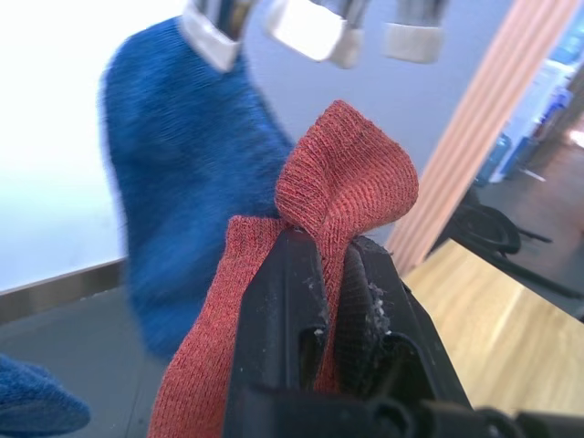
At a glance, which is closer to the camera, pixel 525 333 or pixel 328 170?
pixel 328 170

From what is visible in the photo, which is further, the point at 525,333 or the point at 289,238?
the point at 525,333

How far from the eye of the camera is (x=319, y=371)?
2.78 inches

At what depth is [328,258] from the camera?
8.5 centimetres

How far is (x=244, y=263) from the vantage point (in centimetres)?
9.7

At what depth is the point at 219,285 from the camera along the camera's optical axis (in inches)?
3.80

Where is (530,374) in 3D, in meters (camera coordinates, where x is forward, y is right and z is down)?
(0.297, 0.204, 0.130)

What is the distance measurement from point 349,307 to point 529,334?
0.347 m

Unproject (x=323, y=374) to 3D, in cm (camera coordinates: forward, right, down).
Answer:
(8.1, 0.8, 3.5)

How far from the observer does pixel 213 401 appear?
0.266ft

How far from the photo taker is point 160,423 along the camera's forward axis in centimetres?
8.1

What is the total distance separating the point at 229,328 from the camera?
8.7cm

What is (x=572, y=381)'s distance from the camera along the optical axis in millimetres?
294

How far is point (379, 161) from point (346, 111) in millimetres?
17

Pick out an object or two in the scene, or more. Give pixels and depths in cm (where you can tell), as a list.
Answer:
- rust-red sock (341,188): 9.4 cm
- blue sock (182,155)

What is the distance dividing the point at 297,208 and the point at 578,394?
33.4 centimetres

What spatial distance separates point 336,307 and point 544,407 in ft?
0.970
